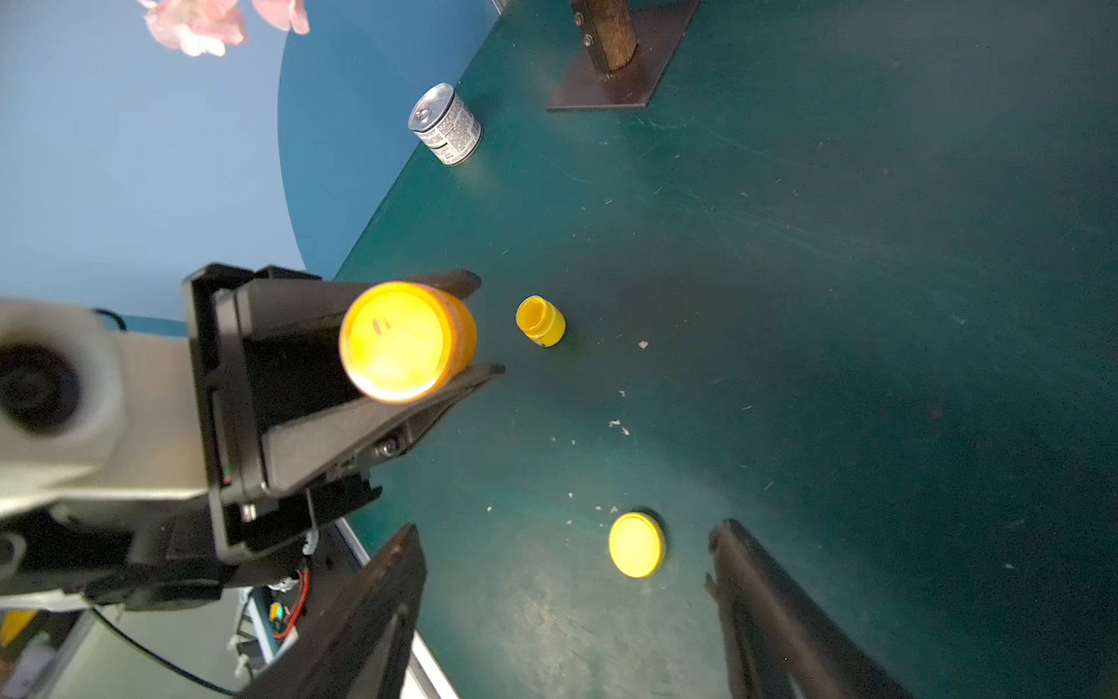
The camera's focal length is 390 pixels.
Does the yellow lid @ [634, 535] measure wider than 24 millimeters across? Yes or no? yes
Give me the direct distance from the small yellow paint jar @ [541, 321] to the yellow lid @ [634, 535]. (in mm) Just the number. 160
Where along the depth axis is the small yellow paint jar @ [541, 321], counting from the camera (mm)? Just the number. 322
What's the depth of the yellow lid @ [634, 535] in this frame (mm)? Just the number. 249
